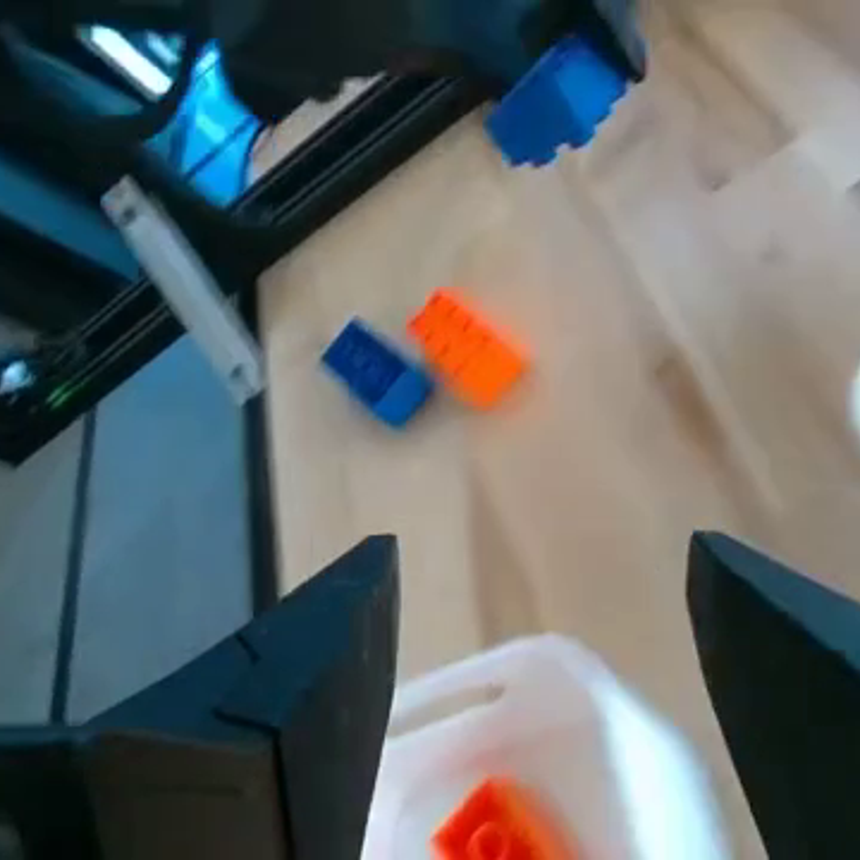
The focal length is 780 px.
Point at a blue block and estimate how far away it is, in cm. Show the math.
Position in the image: (385, 381)
Edge pixels: (358, 397), (396, 351)
Apparent size = √((396 − 358)² + (397 − 351)²) = 60 px
Real size ≈ 3.0 cm
Depth = focal length × real size ÷ apparent size = 780 × 3.0 ÷ 60 = 39.0 cm
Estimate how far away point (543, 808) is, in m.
0.261
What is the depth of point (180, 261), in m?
0.485
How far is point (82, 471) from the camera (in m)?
2.287
